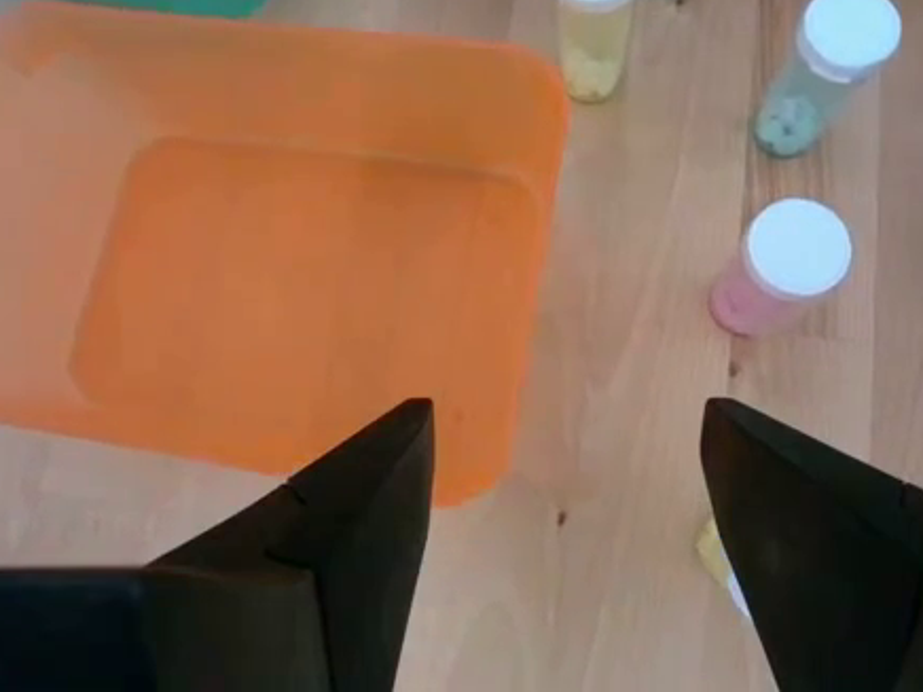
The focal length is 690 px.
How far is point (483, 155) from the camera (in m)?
0.25
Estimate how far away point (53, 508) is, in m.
0.24
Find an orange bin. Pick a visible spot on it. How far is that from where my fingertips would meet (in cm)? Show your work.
Where the fingertips would meet: pixel (564, 438), depth ≈ 11.0 cm
Orange bin: pixel (221, 248), depth ≈ 26.0 cm
Forward = object depth - fingertip depth = 26.0 - 11.0 = 15.0 cm
Right of the fingertips ≈ -11.7 cm
Down from the fingertips ≈ -4.6 cm
Straight-line distance = √(forward² + right² + down²) = √(15.0² + (-11.7)² + (-4.6)²) = 19.6 cm
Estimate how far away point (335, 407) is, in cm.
24.3
